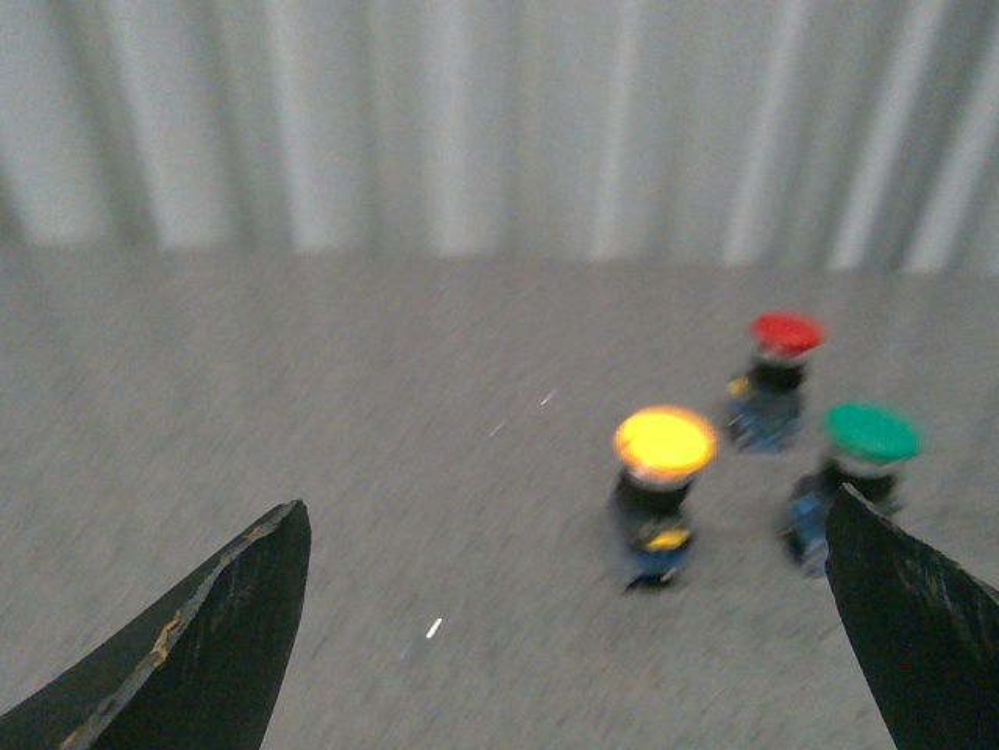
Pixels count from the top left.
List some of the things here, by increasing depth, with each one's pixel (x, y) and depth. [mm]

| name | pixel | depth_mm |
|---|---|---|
| jar with yellow lid | [662, 449] | 250 |
| jar with red lid | [765, 407] | 354 |

